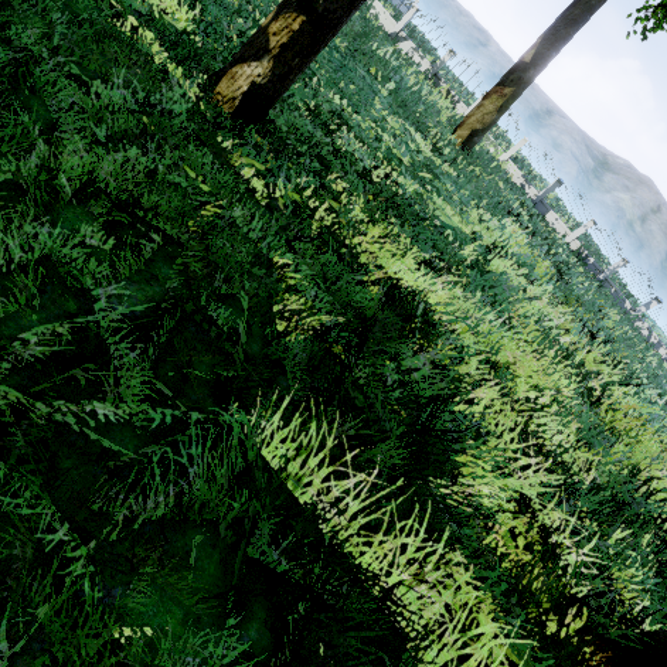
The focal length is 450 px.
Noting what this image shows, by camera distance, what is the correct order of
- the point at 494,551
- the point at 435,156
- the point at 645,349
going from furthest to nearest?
the point at 645,349 → the point at 435,156 → the point at 494,551

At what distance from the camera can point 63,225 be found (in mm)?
3291

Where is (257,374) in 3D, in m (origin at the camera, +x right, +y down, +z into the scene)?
(-0.65, 0.34, 3.88)

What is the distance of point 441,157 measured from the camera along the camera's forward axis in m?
16.0

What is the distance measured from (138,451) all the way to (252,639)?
4.21 feet

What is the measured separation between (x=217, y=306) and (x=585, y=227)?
91.8 ft

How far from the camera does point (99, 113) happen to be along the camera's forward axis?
4.10 metres

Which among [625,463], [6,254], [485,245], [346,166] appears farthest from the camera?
[485,245]

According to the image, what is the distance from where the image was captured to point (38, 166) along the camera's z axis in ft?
11.0

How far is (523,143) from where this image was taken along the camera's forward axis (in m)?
25.8

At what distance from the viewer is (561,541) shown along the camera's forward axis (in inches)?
209

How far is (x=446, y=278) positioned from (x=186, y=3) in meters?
6.33

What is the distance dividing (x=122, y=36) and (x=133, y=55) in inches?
19.9

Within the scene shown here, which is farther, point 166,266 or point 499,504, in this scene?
point 499,504

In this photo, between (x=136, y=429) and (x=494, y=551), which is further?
(x=494, y=551)

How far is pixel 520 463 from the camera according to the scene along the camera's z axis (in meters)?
5.72

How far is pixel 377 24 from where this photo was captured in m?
25.3

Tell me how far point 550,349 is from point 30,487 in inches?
397

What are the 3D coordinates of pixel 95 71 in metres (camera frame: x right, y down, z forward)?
(-2.50, -2.76, 4.58)

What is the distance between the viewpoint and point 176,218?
4223 millimetres

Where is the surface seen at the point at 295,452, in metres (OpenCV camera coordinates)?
(-0.28, 0.87, 3.41)

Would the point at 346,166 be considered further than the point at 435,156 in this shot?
No

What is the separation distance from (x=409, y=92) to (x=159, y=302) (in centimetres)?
1773
